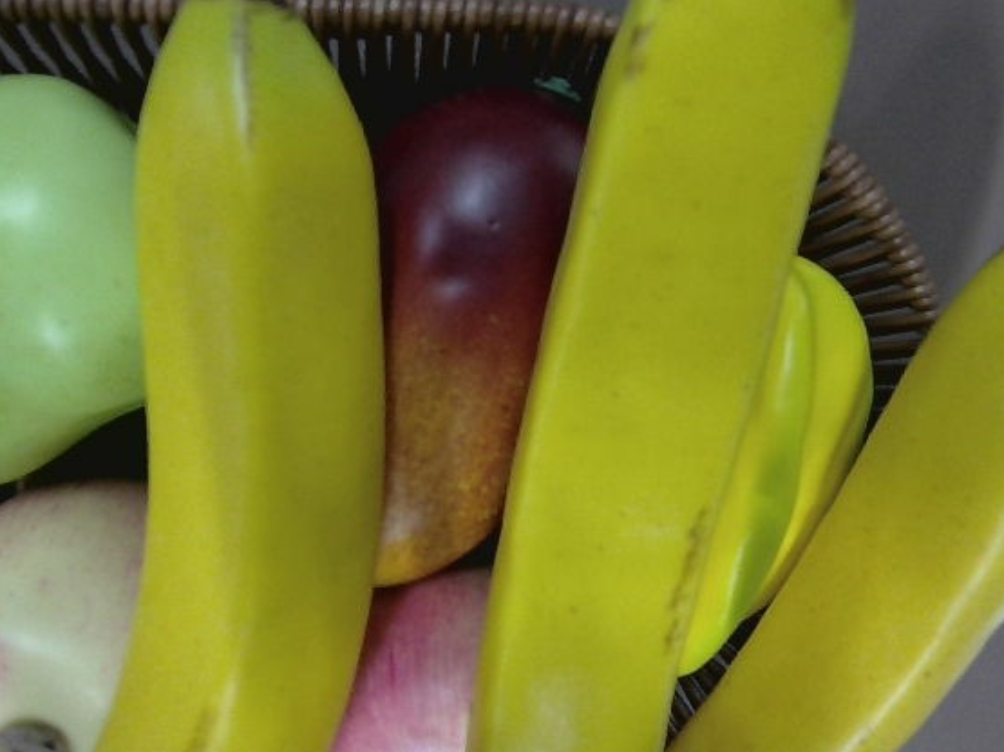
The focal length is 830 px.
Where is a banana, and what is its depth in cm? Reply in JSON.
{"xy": [254, 169], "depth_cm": 12.4}
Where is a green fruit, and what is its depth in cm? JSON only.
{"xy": [33, 362], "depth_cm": 14.8}
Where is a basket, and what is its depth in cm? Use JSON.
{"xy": [406, 51], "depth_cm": 17.3}
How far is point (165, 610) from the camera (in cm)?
14.8
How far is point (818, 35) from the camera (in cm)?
11.6
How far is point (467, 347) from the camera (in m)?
0.160
